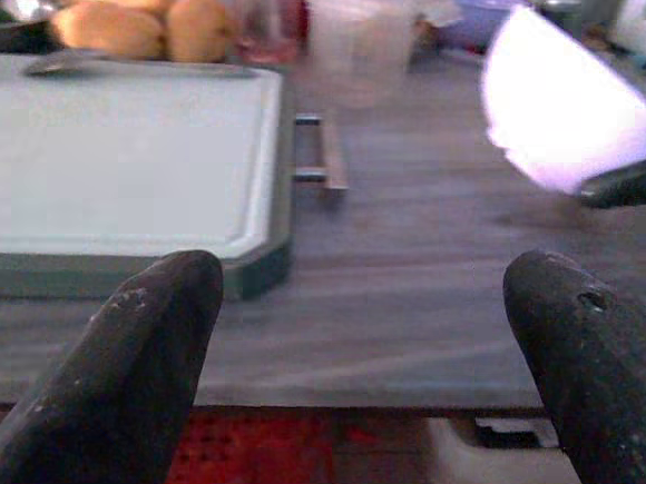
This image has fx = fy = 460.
The point at <145, 16> and the point at <622, 106> differ in depth, and the closer of them is the point at <622, 106>.
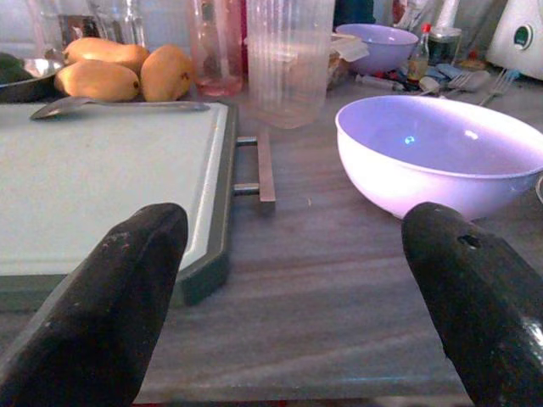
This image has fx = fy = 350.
The point at <293, 242> and the point at <121, 142> differ in depth, and the closer of them is the point at <293, 242>.
